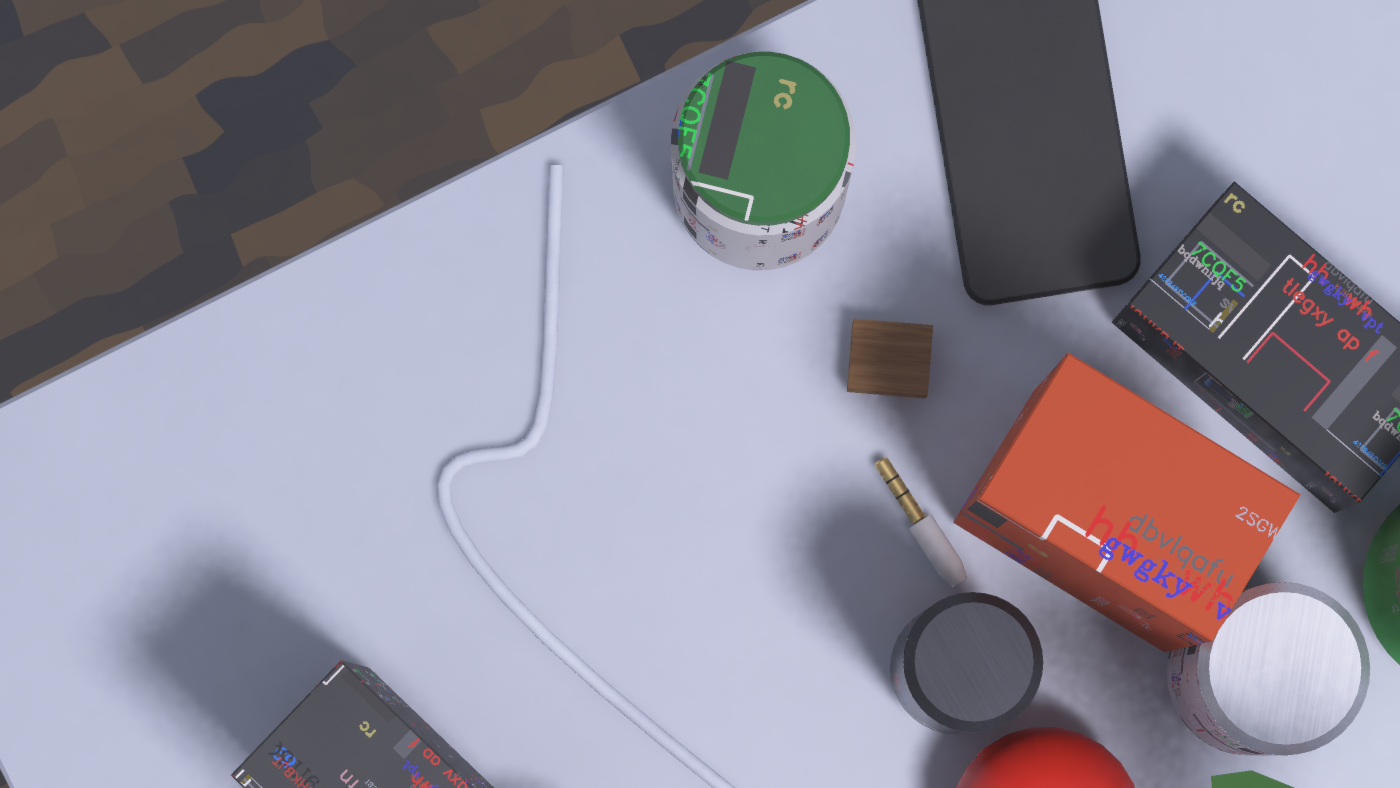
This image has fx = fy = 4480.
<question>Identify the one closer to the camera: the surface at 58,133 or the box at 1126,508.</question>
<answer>the box at 1126,508</answer>
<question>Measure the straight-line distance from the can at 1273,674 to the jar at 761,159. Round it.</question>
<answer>0.3 meters</answer>
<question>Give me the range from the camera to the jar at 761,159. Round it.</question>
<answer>1.7 meters</answer>
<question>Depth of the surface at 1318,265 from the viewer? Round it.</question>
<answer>1.8 meters</answer>
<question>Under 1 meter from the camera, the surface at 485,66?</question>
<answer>no</answer>
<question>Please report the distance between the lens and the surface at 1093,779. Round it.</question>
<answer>1.8 meters</answer>
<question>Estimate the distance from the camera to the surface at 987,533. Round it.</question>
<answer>1.8 meters</answer>
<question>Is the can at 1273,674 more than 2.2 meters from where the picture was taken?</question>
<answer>no</answer>
